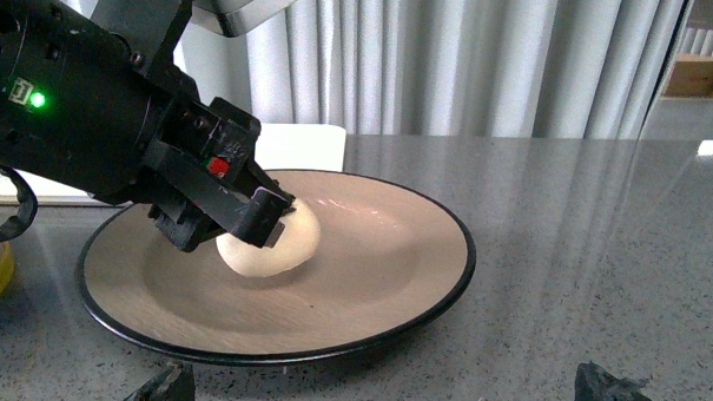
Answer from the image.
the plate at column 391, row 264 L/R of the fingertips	right
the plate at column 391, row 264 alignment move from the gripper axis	right 3 cm, then down 8 cm
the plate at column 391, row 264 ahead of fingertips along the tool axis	19 cm
